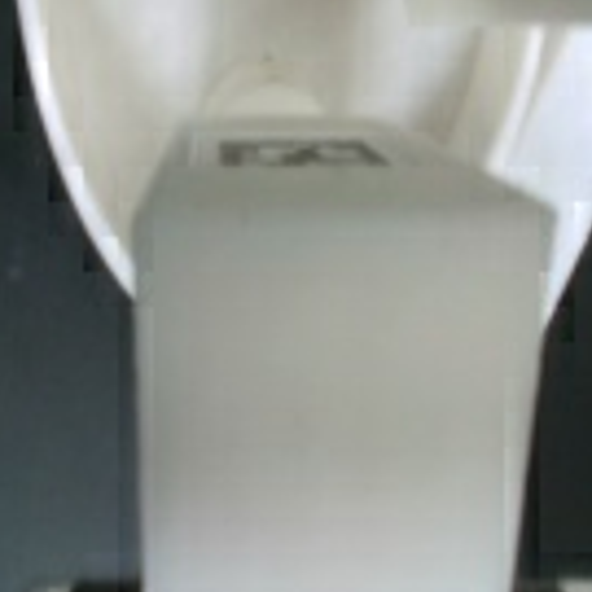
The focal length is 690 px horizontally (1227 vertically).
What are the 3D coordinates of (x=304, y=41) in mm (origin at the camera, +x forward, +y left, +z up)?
(151, -2, 31)

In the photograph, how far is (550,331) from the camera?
18.5 cm

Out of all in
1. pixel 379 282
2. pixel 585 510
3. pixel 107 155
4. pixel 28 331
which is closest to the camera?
pixel 379 282

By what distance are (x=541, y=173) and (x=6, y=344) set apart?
12.0 centimetres

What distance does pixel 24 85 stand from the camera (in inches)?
5.92

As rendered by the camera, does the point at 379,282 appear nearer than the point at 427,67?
Yes

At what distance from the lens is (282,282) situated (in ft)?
0.215

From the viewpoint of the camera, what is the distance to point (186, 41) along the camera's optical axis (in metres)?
0.147

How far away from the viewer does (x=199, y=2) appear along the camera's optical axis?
0.480 feet

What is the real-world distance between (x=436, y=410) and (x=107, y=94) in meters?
0.096

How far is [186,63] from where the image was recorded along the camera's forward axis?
148mm

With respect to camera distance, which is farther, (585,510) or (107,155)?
(585,510)

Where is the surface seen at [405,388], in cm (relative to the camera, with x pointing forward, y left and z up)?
(6.8, -1.1, -0.5)

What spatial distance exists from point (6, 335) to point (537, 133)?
12.0cm

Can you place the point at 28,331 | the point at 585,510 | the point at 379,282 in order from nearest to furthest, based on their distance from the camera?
the point at 379,282 < the point at 28,331 < the point at 585,510

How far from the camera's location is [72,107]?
0.436 feet

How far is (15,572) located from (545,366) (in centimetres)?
13.9

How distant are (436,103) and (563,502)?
79mm

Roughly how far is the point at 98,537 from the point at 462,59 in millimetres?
108

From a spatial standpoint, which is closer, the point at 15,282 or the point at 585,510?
the point at 15,282

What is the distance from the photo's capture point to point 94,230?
0.433 ft

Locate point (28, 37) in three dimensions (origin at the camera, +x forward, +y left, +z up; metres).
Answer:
(0.125, 0.049, 0.027)

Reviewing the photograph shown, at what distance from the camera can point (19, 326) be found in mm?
159
